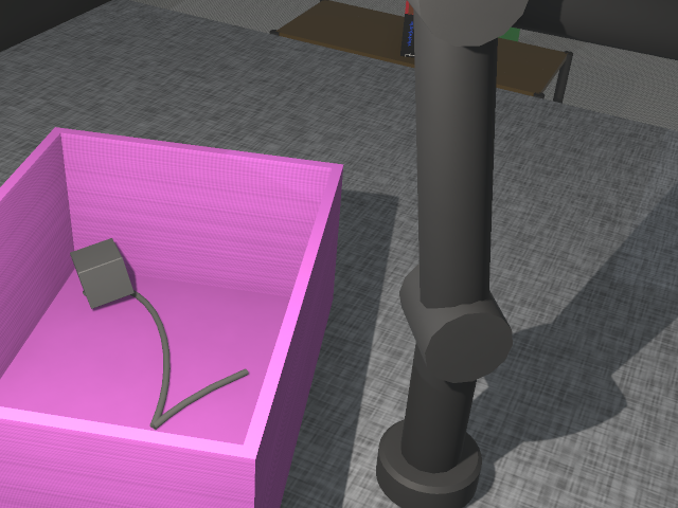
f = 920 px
The cube near [102, 273] sits 936 millimetres from the camera.
Relative to point [480, 31], point [78, 58] is further back by 969 millimetres.
The camera sees point [503, 49] at a depth of 1871 millimetres.
From the viewpoint of this photo, point [255, 298] is 1000 millimetres away.
Comparing point [118, 68] and point [127, 418], the more distant object is point [118, 68].
From the lens, point [287, 147] is about 1298 millimetres away.
